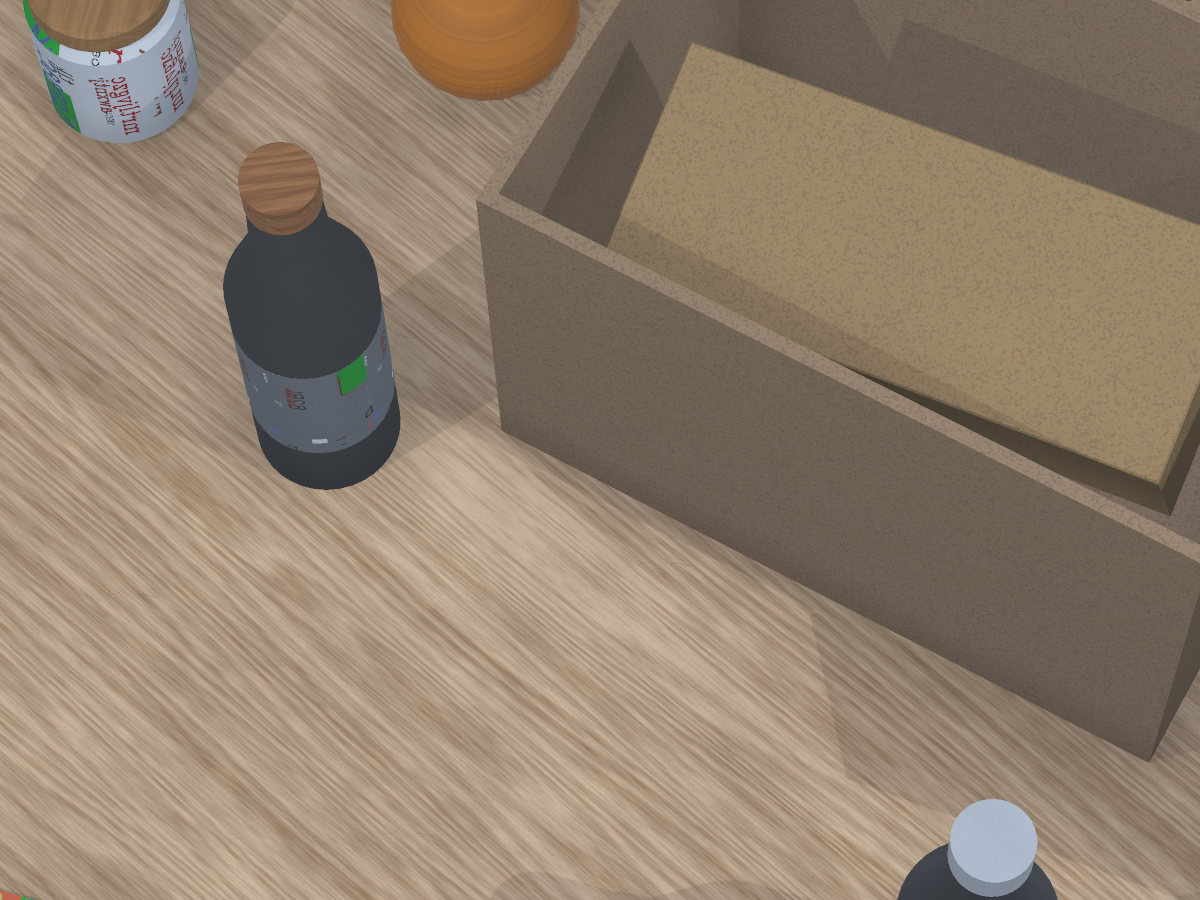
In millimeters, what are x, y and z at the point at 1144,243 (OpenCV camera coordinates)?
(200, -76, 1598)

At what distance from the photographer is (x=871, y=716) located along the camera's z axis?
1.760 meters

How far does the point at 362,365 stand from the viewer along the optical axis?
170.9cm

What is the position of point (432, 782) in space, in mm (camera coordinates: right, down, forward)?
(-67, 134, 1753)

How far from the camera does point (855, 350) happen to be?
161.1 cm

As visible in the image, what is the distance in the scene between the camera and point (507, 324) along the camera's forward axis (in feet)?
5.585

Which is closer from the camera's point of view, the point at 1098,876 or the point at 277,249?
the point at 277,249

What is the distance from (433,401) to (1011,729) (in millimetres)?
277

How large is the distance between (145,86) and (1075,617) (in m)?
0.459

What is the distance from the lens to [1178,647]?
64.05 inches

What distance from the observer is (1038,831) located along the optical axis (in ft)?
5.708

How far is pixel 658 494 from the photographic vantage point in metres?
1.779

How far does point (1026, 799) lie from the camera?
174.5 cm

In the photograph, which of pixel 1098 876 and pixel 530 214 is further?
pixel 1098 876

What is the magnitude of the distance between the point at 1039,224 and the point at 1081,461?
89 millimetres

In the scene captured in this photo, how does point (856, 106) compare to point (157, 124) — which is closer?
point (856, 106)

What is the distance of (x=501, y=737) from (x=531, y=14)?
0.302m
